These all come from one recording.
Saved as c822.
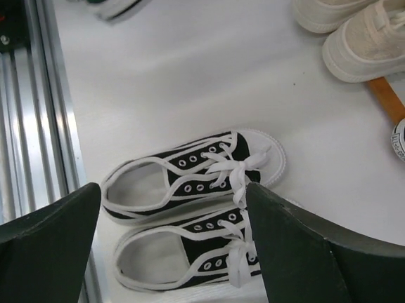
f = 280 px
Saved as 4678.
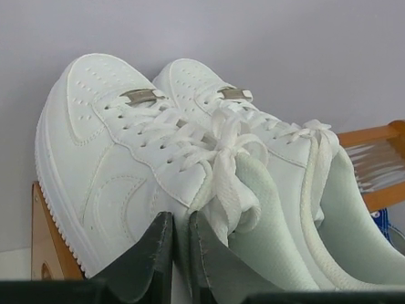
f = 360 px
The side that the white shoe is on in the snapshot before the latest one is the right.
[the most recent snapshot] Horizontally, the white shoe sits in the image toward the left.
